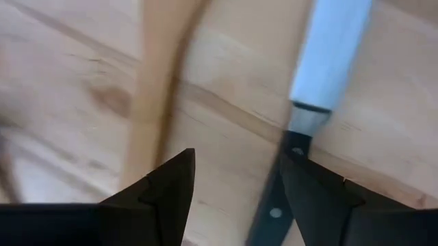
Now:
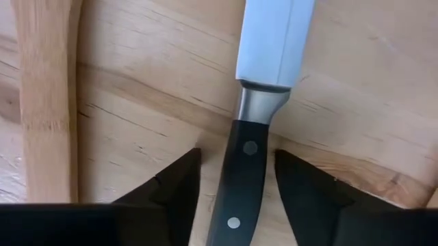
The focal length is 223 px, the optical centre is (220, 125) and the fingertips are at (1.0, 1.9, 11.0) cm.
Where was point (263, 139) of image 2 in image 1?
[306, 147]
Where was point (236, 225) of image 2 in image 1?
[278, 215]
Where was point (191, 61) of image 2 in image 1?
[254, 84]
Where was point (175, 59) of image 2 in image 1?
[243, 80]
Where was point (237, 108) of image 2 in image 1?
[287, 121]
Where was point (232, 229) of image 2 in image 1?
[273, 218]
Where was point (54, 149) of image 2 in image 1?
[148, 138]
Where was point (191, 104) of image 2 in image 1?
[251, 116]
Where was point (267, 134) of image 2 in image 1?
[310, 144]
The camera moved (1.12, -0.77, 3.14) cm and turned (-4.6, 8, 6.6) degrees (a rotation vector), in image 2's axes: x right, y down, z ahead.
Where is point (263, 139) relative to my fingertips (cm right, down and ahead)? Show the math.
Match in image 1: (306, 147)
Lens distortion: small
Corrected for the turn = (306, 147) rotated by (4.6, -8, -6.6) degrees = (273, 121)
Disparity in y = 121 - 139 = -18 px
Pixels from centre = 121 - 125 = -4 px
Depth = (focal length × move down - pixels from centre × move ahead) / disparity = (223 × (-0.77) - (-4) × 3.14) / (-18) = (-171.71 - (-12.56)) / (-18) = -159.15 / (-18) = 8.8 cm
Right of the camera = (x - centre x) × depth / focal length = (263 - 220) × 8.8 / 223 = 1.7 cm
Down from the camera = (y - centre y) × depth / focal length = (139 - 125) × 8.8 / 223 = 0.6 cm
From the fingertips = (right, down, depth) - fingertips = (1.7, 0.6, 8.8) - (1.0, 1.9, 11.0) = (0.7, -1.3, -2.2) cm
Would the fingertips close on that exact spot? no
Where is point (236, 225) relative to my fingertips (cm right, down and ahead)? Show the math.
Match in image 1: (278, 215)
Lens distortion: small
Corrected for the turn = (278, 215) rotated by (4.6, -8, -6.6) degrees = (253, 188)
Disparity in y = 188 - 225 = -37 px
Pixels from centre = 188 - 125 = 63 px
Depth = (focal length × move down - pixels from centre × move ahead) / disparity = (223 × (-0.77) - 63 × 3.14) / (-37) = (-171.71 - 197.82) / (-37) = -369.53 / (-37) = 10.0 cm
Right of the camera = (x - centre x) × depth / focal length = (236 - 220) × 10.0 / 223 = 0.7 cm
Down from the camera = (y - centre y) × depth / focal length = (225 - 125) × 10.0 / 223 = 4.5 cm
From the fingertips = (right, down, depth) - fingertips = (0.7, 4.5, 10.0) - (1.0, 1.9, 11.0) = (-0.3, 2.6, -1.0) cm
Would the fingertips close on that exact spot? no
